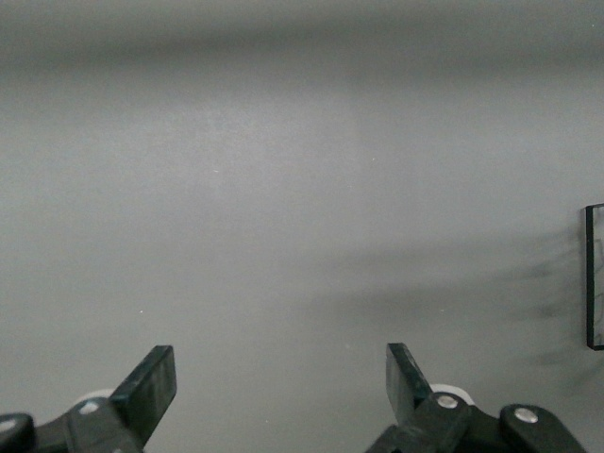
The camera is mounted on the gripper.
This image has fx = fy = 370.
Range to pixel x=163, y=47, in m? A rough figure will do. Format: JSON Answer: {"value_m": 0.52}
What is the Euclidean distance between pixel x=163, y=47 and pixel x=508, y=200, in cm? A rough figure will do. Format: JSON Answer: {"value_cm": 55}
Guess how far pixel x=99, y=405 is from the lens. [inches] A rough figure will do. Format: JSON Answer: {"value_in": 4}
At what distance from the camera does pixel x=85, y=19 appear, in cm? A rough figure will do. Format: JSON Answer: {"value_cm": 52}
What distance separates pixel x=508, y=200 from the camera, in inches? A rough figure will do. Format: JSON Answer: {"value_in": 21}
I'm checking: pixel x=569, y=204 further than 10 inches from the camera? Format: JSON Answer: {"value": true}
